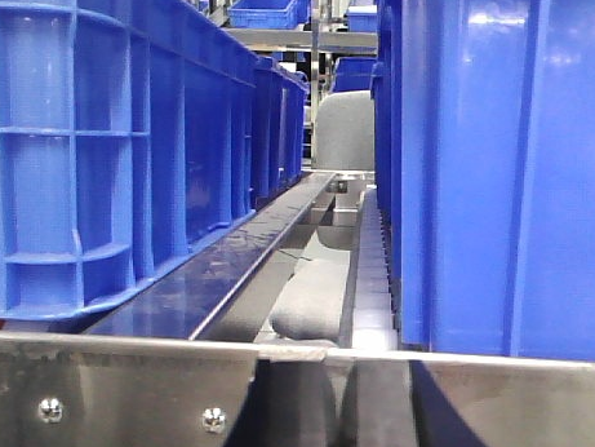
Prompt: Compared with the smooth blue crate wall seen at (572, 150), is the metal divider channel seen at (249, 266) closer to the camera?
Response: nope

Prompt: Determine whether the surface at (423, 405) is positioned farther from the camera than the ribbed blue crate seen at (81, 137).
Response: nope

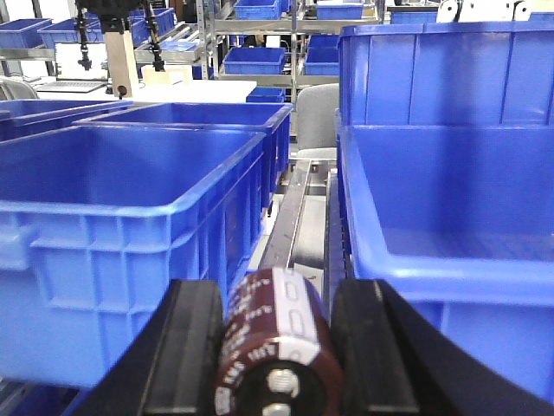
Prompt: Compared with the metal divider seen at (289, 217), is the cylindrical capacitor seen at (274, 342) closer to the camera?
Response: yep

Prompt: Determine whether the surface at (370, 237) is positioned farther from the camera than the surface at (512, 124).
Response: nope

